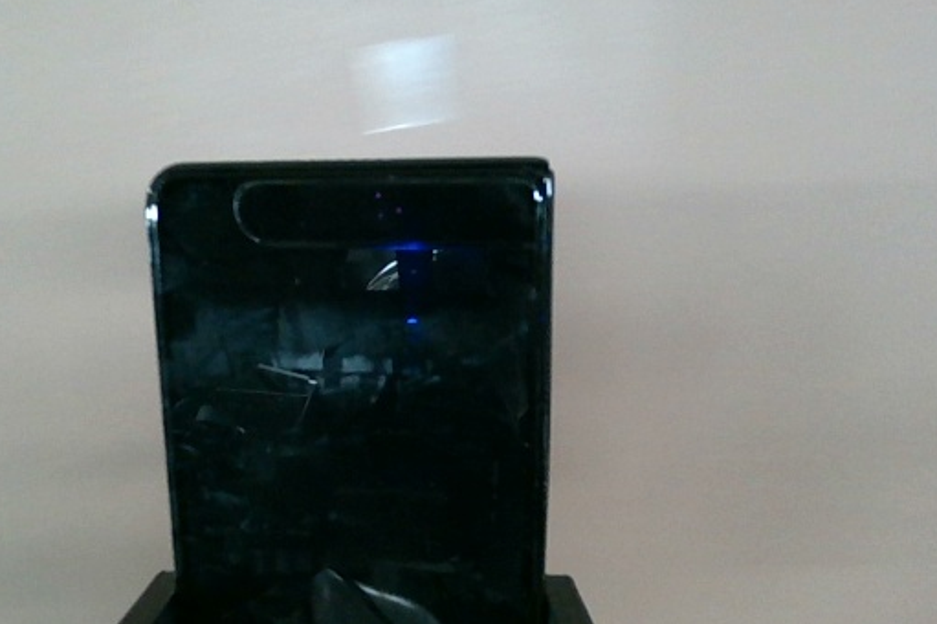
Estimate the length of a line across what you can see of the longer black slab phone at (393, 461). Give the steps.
True span ≈ 7.0 cm
Edge pixels: (167, 461), (545, 461)
Apparent span = 545 - 167 = 378 px
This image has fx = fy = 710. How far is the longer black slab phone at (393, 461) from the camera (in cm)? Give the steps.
Depth = focal length * true span / apparent span = 710 * 7.0 / 378 = 13.1 cm
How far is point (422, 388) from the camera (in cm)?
12.6
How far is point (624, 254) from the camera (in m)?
0.278
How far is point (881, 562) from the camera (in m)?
0.321
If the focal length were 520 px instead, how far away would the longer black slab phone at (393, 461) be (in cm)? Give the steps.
Depth = focal length * true span / apparent span = 520 * 7.0 / 378 = 9.6 cm
